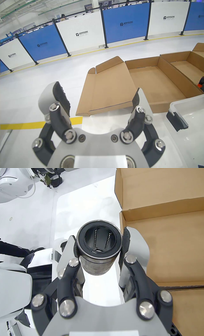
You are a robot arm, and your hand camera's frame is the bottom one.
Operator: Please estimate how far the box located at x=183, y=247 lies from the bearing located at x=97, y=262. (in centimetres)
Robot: 28.7
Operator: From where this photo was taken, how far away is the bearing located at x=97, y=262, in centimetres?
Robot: 11.3
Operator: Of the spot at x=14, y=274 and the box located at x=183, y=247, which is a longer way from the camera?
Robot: spot at x=14, y=274
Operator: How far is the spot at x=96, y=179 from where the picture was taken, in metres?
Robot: 1.201
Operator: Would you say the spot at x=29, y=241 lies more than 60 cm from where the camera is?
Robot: Yep
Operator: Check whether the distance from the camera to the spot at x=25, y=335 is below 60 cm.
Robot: Nope
